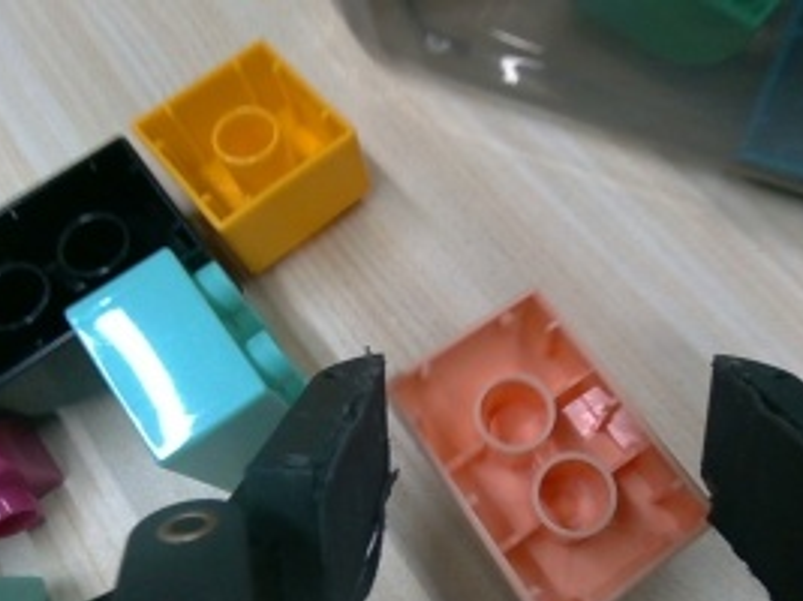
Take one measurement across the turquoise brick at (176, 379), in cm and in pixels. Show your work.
Actual size ~ 2.4 cm
Edges: (128, 412), (260, 324)
Size in the image = sqrt((260 - 128)**2 + (412 - 324)**2) = 159 px
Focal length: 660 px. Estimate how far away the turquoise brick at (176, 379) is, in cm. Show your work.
Depth = focal length * actual size / size in the image = 660 * 2.4 / 159 = 10.0 cm
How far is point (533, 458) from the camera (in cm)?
10.9
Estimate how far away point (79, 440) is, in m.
0.13
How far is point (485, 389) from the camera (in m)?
0.11
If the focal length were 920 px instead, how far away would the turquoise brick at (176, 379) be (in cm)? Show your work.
Depth = focal length * actual size / size in the image = 920 * 2.4 / 159 = 13.9 cm
